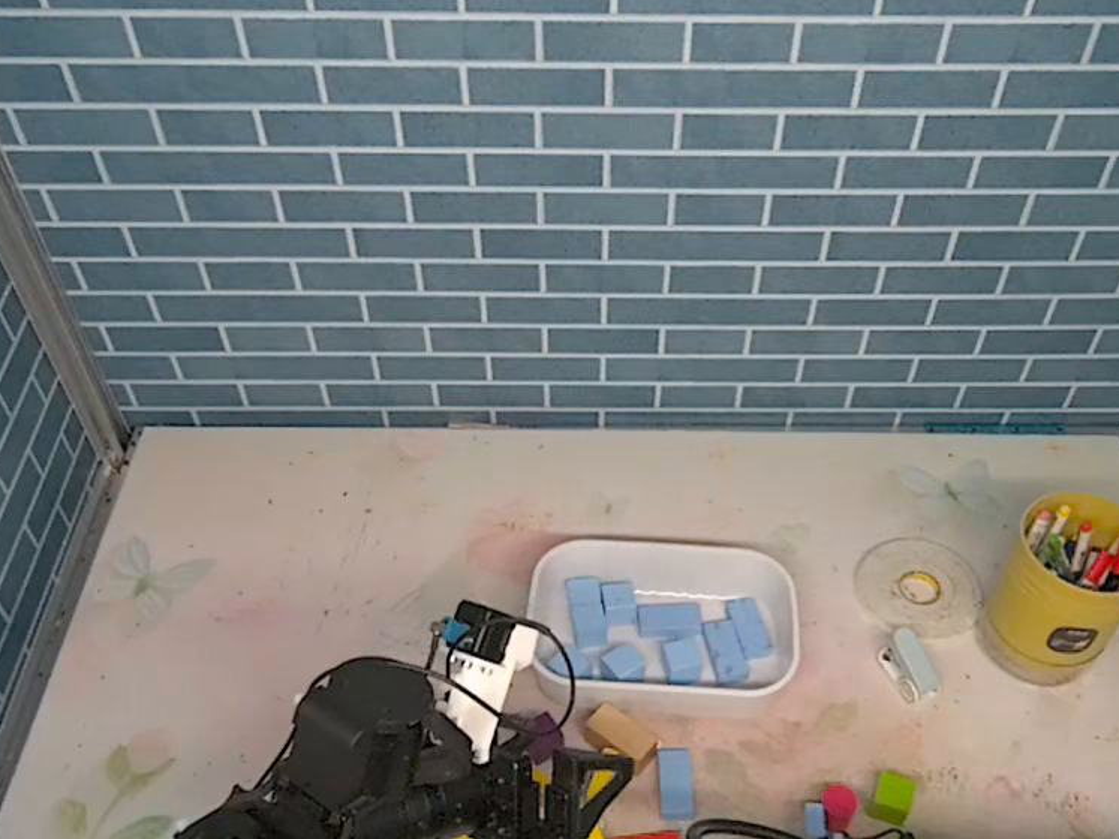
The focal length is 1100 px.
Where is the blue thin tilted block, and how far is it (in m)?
(728, 662), 1.034 m
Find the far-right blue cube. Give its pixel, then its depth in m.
(685, 659), 1.029 m
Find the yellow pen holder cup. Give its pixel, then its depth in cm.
(1077, 567), 99.9 cm
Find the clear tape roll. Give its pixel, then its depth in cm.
(926, 588), 110.0 cm
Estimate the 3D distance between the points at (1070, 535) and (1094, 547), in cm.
4.2
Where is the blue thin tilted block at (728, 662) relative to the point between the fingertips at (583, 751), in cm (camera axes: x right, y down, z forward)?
13.3, -2.7, 28.2
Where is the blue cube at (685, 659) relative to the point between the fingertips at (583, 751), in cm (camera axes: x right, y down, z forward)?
9.1, -3.0, 27.7
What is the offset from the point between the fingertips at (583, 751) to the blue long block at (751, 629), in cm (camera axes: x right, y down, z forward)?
15.7, -5.6, 30.6
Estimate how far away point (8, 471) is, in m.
1.07
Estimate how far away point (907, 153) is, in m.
1.01
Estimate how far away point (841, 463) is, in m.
1.23
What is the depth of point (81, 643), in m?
1.07
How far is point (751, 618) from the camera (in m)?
1.07
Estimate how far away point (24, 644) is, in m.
1.10
